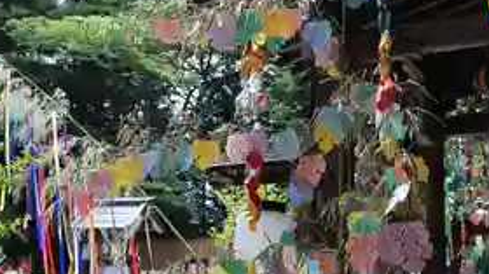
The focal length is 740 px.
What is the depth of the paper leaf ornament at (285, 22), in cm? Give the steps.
Opposite edges: (261, 22), (302, 22)
True size ≈ 11.8 cm
Size in pixels = 302 − 261 = 41 px
Distance from the camera = focal length × true size / size in pixels = 740 × 11.8 / 41 = 213.0 cm
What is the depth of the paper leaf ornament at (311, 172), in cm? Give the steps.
Opposite edges: (318, 153), (303, 183)
True size ≈ 9.8 cm
Size in pixels = √((318 − 303)² + (183 − 153)²) = 34 px
Distance from the camera = focal length × true size / size in pixels = 740 × 9.8 / 34 = 213.3 cm
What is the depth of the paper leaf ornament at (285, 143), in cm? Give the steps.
Opposite edges: (287, 128), (287, 159)
True size ≈ 9.2 cm
Size in pixels = 159 − 128 = 31 px
Distance from the camera = focal length × true size / size in pixels = 740 × 9.2 / 31 = 219.6 cm
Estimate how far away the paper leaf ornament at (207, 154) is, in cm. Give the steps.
Opposite edges: (204, 139), (204, 169)
True size ≈ 9.0 cm
Size in pixels = 169 − 139 = 30 px
Distance from the camera = focal length × true size / size in pixels = 740 × 9.0 / 30 = 222.0 cm
